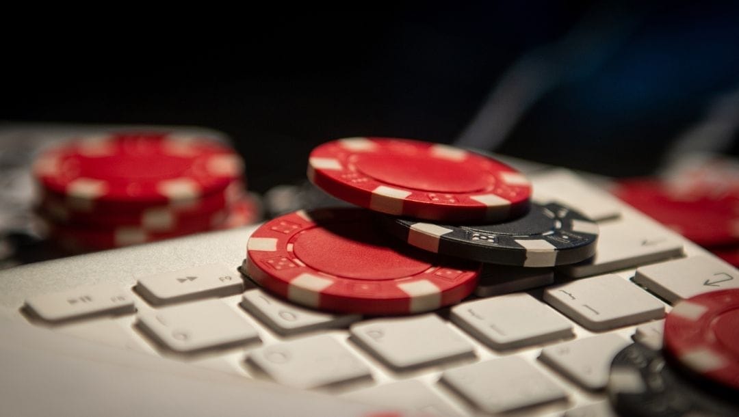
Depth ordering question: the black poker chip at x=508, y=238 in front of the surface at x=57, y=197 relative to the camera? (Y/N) Y.
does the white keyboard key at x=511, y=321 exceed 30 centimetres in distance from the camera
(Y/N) N.
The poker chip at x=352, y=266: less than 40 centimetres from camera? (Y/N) Y.
